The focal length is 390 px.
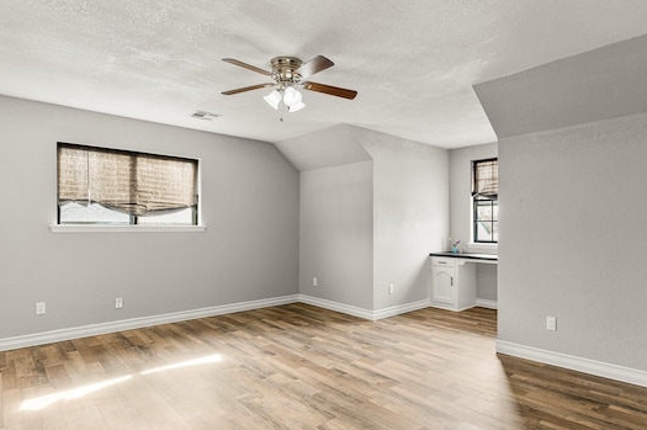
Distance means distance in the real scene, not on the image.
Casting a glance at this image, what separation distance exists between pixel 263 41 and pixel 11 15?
1523 millimetres

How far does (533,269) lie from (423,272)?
241cm

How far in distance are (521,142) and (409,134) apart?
1.90 metres

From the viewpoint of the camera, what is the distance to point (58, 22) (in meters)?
2.62

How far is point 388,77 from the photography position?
3.37 m

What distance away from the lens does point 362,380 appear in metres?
3.21

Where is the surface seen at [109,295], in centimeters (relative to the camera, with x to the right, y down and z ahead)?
(-255, 96, 476)

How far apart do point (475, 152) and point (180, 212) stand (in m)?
4.59

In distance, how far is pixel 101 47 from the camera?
9.69ft

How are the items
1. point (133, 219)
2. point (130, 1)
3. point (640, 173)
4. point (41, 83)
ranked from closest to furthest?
point (130, 1), point (640, 173), point (41, 83), point (133, 219)

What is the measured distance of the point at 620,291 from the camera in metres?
3.14

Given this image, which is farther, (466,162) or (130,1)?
(466,162)

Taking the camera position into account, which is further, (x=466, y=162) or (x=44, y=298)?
(x=466, y=162)

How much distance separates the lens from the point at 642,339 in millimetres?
3006

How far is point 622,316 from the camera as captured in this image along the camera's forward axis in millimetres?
3113

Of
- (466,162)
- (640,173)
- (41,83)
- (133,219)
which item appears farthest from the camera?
(466,162)

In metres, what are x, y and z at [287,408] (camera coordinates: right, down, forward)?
(-0.25, 1.38, 2.74)

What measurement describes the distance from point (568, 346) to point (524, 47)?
261cm

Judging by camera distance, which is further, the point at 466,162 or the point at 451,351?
the point at 466,162

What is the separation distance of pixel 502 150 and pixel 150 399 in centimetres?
388

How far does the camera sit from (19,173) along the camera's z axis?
14.0 feet

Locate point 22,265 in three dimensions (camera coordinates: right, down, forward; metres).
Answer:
(-3.14, 0.53, 4.23)

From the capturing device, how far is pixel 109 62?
322 centimetres
